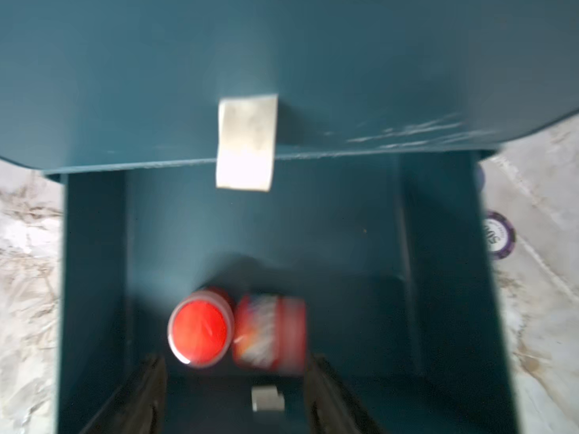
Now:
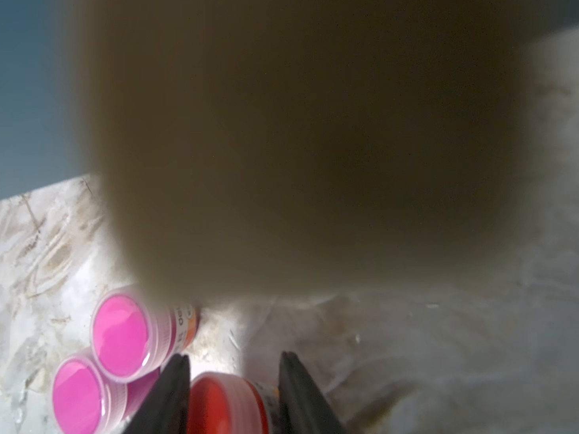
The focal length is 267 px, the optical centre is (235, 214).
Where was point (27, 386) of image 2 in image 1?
[31, 412]
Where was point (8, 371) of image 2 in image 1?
[12, 400]
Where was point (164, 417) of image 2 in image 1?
on the gripper
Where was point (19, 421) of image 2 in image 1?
out of view
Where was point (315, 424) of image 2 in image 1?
on the gripper
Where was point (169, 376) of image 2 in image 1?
on the gripper
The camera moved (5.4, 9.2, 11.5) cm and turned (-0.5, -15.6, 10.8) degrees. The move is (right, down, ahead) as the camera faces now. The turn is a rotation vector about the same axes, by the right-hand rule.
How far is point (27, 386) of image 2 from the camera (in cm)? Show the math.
In image 1: (31, 412)
Lens distortion: small, but non-square pixels can throw off triangulation
Depth by eye ~ 17.3 cm
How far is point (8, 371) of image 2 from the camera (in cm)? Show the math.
In image 1: (12, 400)
Lens distortion: small, but non-square pixels can throw off triangulation
Depth by eye ~ 18.1 cm
